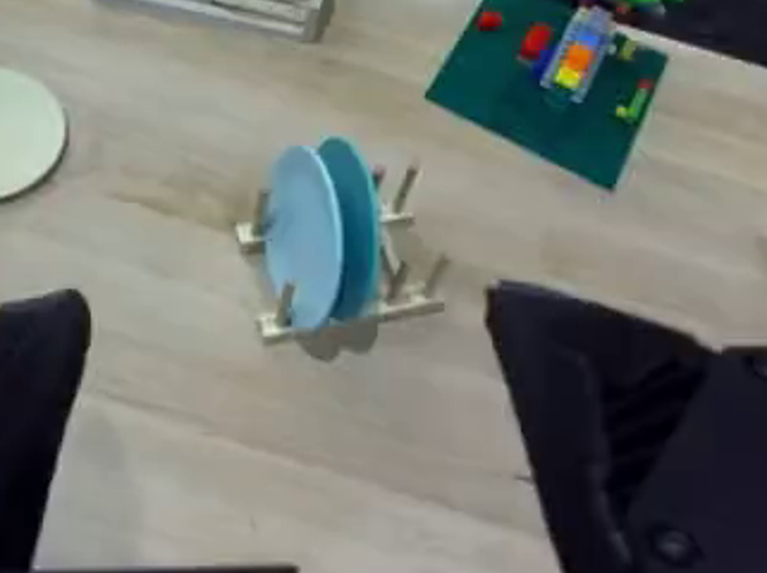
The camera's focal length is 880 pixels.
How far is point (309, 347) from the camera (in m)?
0.570
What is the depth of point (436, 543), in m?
0.518
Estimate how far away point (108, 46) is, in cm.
67.4
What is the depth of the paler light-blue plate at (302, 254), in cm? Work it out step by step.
Physical size ≈ 10.9 cm
Edges: (304, 146), (304, 328)
Size in the image = 328 − 146 = 182 px
Distance from the camera = focal length × physical size ÷ size in the image = 880 × 10.9 ÷ 182 = 52.7 cm
